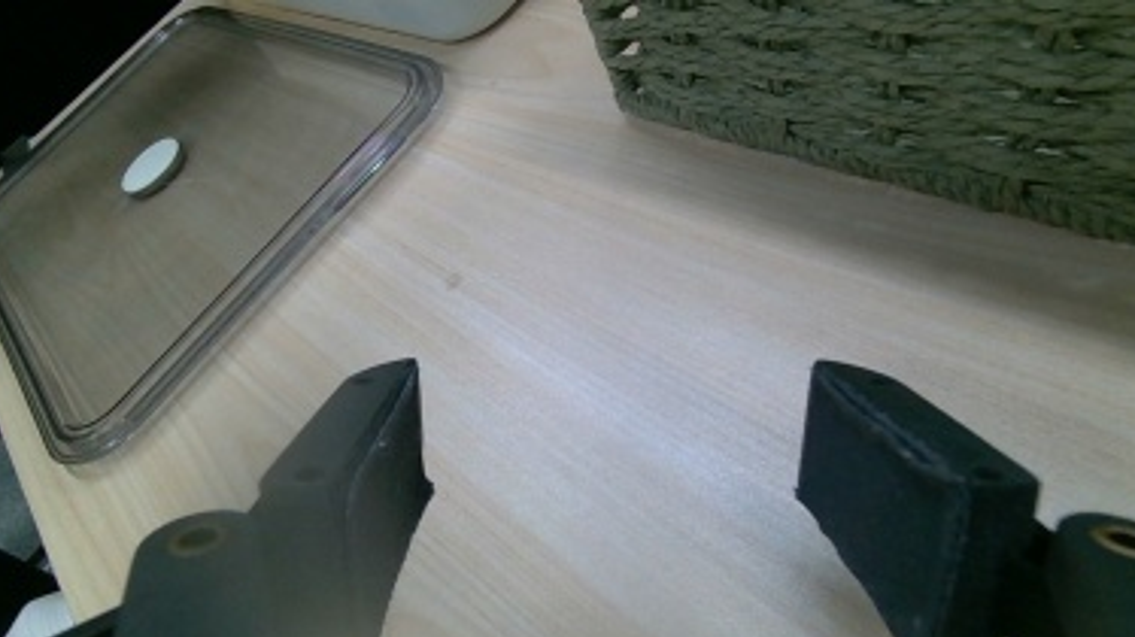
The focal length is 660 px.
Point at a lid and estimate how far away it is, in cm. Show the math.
Pixel: (186, 183)
Opposite edges: (13, 358), (333, 38)
Apparent span = sqrt((333 - 13)^2 + (358 - 38)^2) = 453 px
Real span ≈ 20.2 cm
Distance = focal length * real span / apparent span = 660 * 20.2 / 453 = 29.4 cm
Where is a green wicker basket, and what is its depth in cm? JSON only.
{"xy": [1009, 104], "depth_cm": 12.6}
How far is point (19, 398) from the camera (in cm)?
26.8
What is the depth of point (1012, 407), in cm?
12.6
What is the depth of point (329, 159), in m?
0.268
